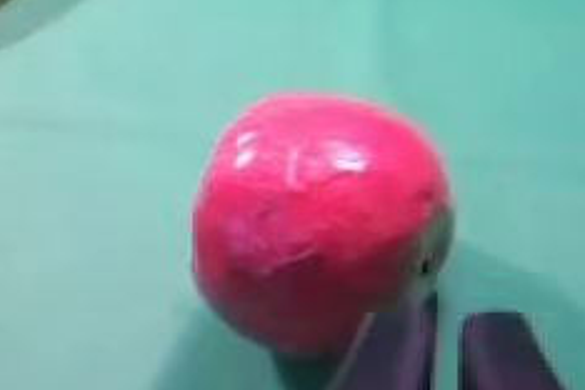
[INFO] the apple at column 323, row 211 range from camera: 34 centimeters.
[INFO] the apple at column 323, row 211 physical width: 8 centimeters.
